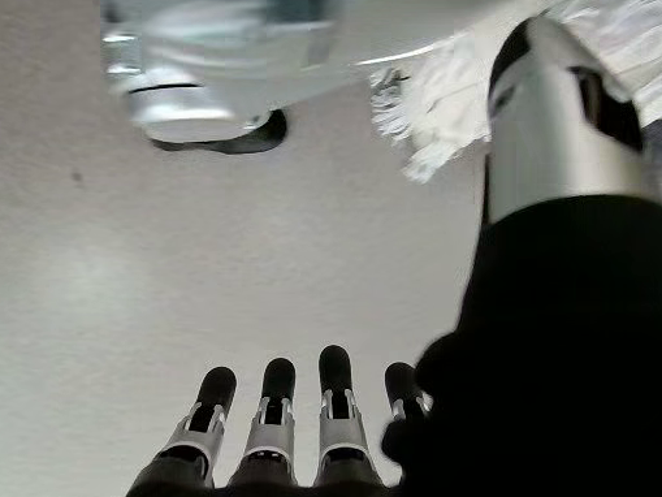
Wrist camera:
[request] Work out how far the point at (250, 146) is from the point at (331, 284). In millimeters, please.
[reply] Somewhere around 247 mm.
[request] Compute the norm of the vector from the point at (11, 207) to the point at (333, 314). In millimeters, please.
[reply] 479 mm
[request] Straight-line distance, the point at (359, 115) to the point at (304, 148)? In millimeters, please.
[reply] About 103 mm.
[request] Tell me the distance from the viewpoint to the point at (11, 207). In millimeters, please.
[reply] About 507 mm.
[request] Tell me how far into the scene the point at (304, 148) sits, measured from the camera. In millimeters, please.
[reply] The point at (304, 148) sits about 623 mm away.
